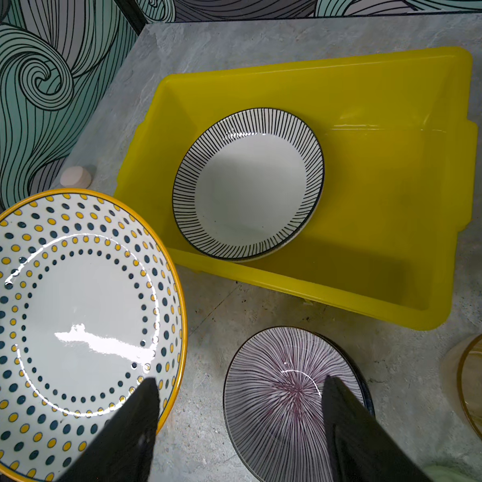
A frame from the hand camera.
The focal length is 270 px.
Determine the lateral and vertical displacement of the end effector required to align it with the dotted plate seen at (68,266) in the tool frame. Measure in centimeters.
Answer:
14.7 centimeters to the left, 4.2 centimeters down.
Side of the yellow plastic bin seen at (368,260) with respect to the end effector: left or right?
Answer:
Right.
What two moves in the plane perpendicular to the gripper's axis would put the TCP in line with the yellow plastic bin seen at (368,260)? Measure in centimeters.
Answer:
14.9 centimeters to the right, 7.1 centimeters down.
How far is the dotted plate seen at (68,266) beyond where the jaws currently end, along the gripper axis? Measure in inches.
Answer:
5.6 inches.
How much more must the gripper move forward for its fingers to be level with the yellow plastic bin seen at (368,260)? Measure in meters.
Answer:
0.199 meters.
